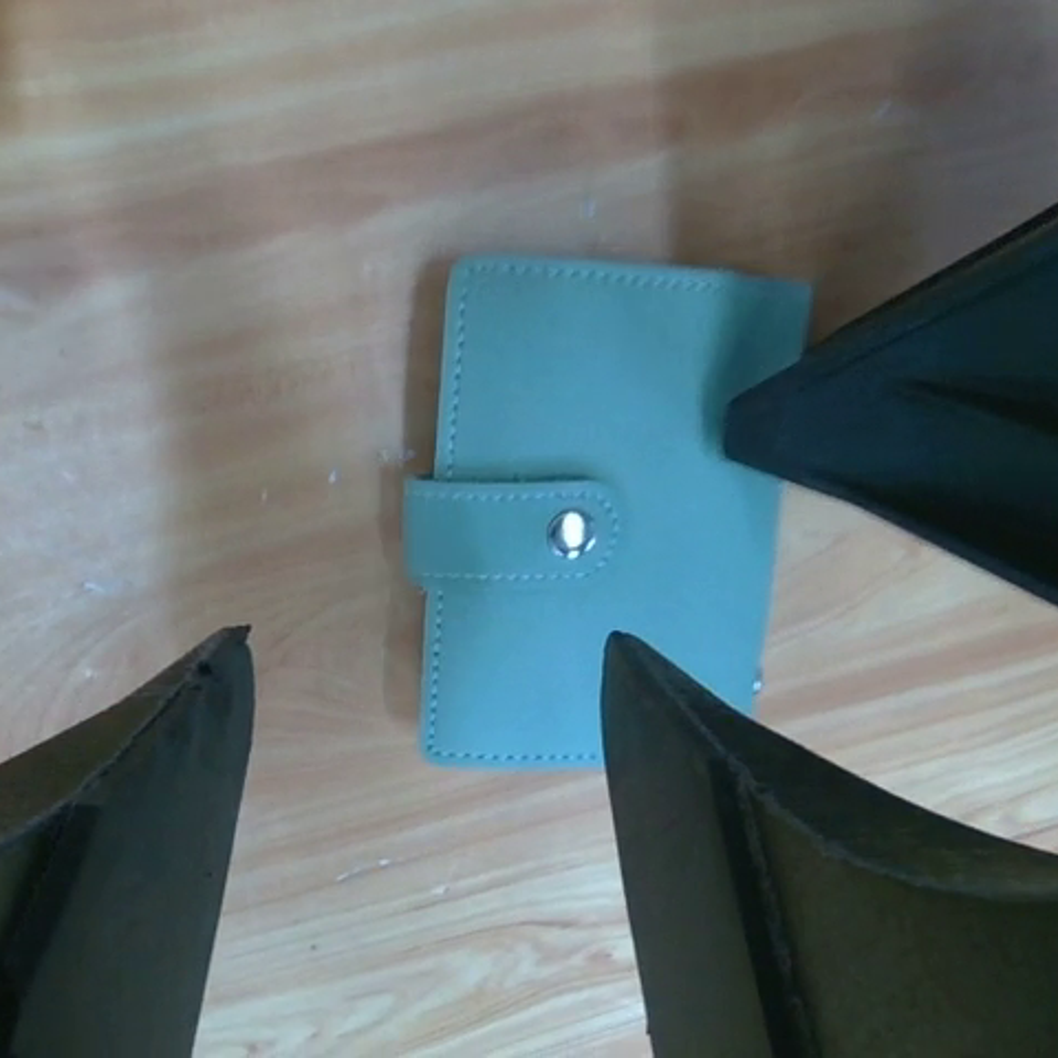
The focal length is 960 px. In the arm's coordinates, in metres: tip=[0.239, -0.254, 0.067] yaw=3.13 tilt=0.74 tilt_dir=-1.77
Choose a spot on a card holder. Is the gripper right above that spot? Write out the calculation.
Card holder: at (589, 527)
Where the gripper would land: (378, 575)
Error right in the picture ≈ 0.041 m
Error up in the picture ≈ 0.012 m
Picture right, in the arm's axes = (cos(yaw), sin(yaw)) = (cos(3.13), sin(3.13)) = (-1.000, 0.012)
Picture up, in the arm's axes = (-sin(yaw), cos(yaw)) = (-0.012, -1.000)
Move = error right * picture right + error up * picture up = 0.041 * (-1.000, 0.012) + 0.012 * (-0.012, -1.000) = (-0.041, -0.012) m
Target = tip + move = (0.239, -0.254) + (-0.041, -0.012) = (0.198, -0.266) m
Length of the move = sqrt((-0.041)^2 + (-0.012)^2) = 0.043 m
Lined up (within 0.02 m)? 0.043 >= 0.02, so no
